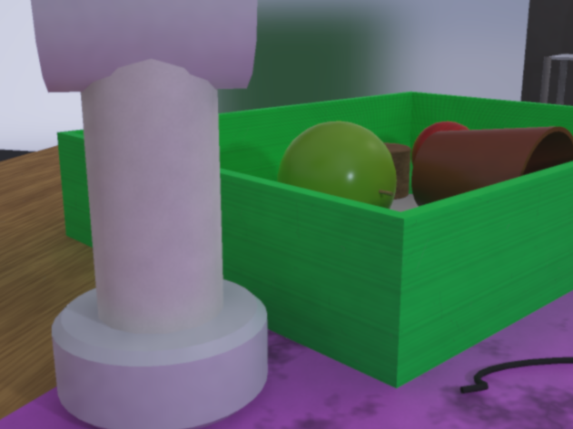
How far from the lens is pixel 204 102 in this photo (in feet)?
0.85

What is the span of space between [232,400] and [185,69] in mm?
126

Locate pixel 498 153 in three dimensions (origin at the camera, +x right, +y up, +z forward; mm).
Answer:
(130, 37, 432)

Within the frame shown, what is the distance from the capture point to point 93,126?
256 millimetres

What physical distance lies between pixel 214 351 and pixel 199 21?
0.12 meters

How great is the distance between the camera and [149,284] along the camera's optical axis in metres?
0.27

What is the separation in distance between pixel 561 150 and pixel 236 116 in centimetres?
25.7

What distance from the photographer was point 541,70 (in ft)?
8.96

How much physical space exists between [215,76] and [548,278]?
22.5 cm

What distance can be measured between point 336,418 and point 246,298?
2.49 inches

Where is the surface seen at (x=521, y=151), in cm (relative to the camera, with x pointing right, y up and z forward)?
(14.0, 3.7, 42.1)

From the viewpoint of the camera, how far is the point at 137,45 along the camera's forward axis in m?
0.24

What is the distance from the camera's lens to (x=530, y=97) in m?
2.77

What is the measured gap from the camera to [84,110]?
260 mm

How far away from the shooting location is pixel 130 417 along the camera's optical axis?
0.26 metres

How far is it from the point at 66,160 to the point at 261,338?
0.855 ft

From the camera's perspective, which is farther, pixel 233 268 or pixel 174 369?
pixel 233 268

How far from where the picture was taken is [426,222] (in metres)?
0.29

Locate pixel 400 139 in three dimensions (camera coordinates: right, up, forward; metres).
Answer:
(0.120, 0.079, 0.744)
